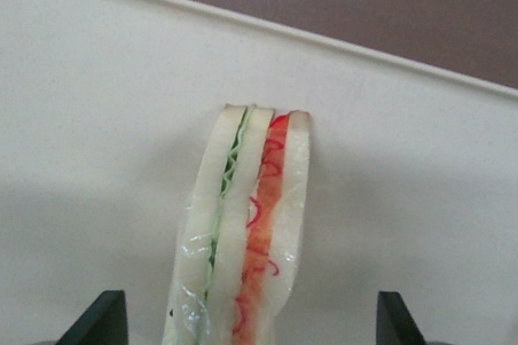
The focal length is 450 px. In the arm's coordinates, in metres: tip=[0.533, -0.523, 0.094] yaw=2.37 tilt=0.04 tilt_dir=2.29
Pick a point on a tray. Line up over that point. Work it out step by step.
Tray: at (56, 106)
Going straight down, the gripper lands at: (256, 288)
Offset right in the image: about -0.105 m
Offset up in the image: about 0.068 m
Image right, in the arm's axes = (cos(yaw), sin(yaw)) = (cos(2.37), sin(2.37)) = (-0.717, 0.697)
Image up, in the arm's axes = (-sin(yaw), cos(yaw)) = (-0.697, -0.717)
Move = offset right * image right + offset up * image up = -0.105 * (-0.717, 0.697) + 0.068 * (-0.697, -0.717) = (0.028, -0.122) m
Target = tip + move = (0.533, -0.523) + (0.028, -0.122) = (0.561, -0.645) m
Length of the move = sqrt(0.028^2 + (-0.122)^2) = 0.125 m
Lined up before the move (within 0.02 m)? 0.125 >= 0.02, so no
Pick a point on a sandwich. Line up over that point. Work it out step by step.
Sandwich: at (245, 243)
Going straight down, the gripper lands at: (256, 288)
Offset right in the image: about -0.004 m
Offset up in the image: about 0.017 m
Image right, in the arm's axes = (cos(yaw), sin(yaw)) = (cos(2.37), sin(2.37)) = (-0.717, 0.697)
Image up, in the arm's axes = (-sin(yaw), cos(yaw)) = (-0.697, -0.717)
Move = offset right * image right + offset up * image up = -0.004 * (-0.717, 0.697) + 0.017 * (-0.697, -0.717) = (-0.009, -0.015) m
Target = tip + move = (0.533, -0.523) + (-0.009, -0.015) = (0.524, -0.538) m
Length of the move = sqrt((-0.009)^2 + (-0.015)^2) = 0.017 m
Lined up before the move (within 0.02 m)? 0.017 < 0.02, so yes
